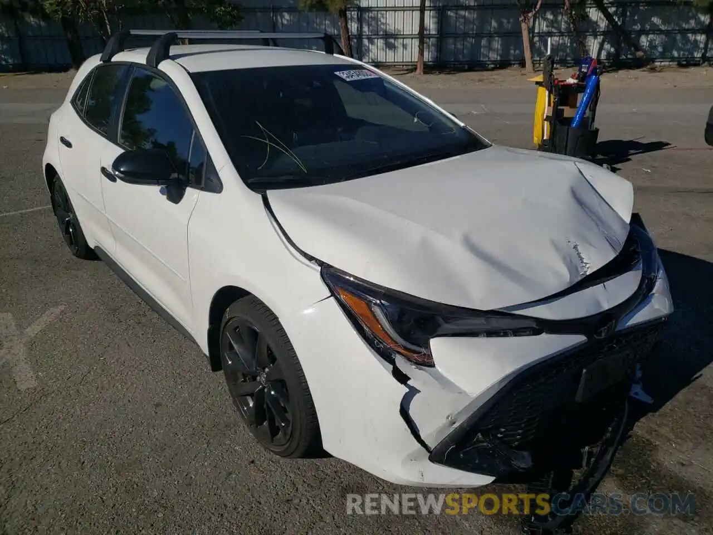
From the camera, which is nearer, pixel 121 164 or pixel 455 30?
pixel 121 164

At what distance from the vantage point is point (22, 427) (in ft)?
9.95

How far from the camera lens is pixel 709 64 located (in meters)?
20.7

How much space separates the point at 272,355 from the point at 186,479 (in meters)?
0.69

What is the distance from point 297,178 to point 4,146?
8.87m

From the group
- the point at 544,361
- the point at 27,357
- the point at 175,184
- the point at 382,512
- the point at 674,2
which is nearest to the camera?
the point at 544,361

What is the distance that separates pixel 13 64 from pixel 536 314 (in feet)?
82.3

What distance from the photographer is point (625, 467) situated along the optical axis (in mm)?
2707

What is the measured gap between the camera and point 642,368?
134 inches

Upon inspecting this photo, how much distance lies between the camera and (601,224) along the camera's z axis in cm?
268

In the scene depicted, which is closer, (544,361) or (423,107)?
(544,361)

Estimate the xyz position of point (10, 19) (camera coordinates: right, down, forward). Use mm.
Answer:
(-11891, -8524, 20859)

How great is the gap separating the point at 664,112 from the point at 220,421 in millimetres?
12160

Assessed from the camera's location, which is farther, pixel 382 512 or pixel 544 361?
pixel 382 512

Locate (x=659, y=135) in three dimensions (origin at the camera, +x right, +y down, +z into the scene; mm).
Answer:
(5002, -2173, 10016)

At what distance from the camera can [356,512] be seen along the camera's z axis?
2516 millimetres

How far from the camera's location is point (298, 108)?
10.9 feet

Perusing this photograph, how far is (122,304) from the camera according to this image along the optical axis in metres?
4.30

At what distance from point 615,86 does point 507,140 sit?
29.1ft

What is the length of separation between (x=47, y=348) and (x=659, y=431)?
348 centimetres

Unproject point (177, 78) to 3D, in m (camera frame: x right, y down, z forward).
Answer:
(-0.96, -1.01, 3.26)

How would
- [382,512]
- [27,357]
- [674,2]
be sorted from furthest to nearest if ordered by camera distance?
[674,2], [27,357], [382,512]

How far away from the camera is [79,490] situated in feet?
8.61
